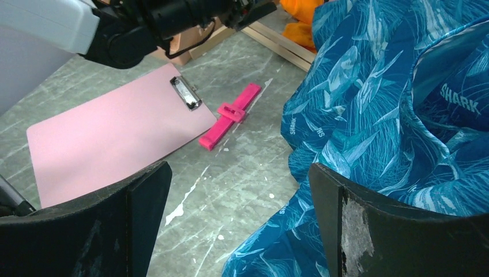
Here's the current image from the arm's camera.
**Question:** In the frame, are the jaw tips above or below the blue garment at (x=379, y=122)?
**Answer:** Below

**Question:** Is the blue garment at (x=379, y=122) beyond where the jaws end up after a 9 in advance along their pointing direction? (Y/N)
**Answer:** N

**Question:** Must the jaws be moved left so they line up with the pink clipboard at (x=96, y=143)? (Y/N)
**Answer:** Y

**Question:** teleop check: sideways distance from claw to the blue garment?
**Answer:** Right: 6.1 in

